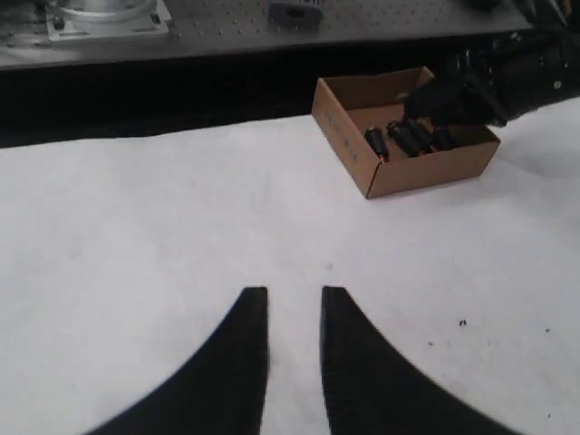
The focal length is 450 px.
need distance the point at [313, 37] to the point at [554, 112]
(Unit: cm)
34.9 cm

What's the camera depth reading for the point at [171, 209] (cm)?
41.9 cm

What distance separates the point at [219, 58] from the camera (cm)?
52.7 cm

Tell me which of the point at [313, 37] and the point at [375, 172] sits nearer to the lens.
the point at [375, 172]

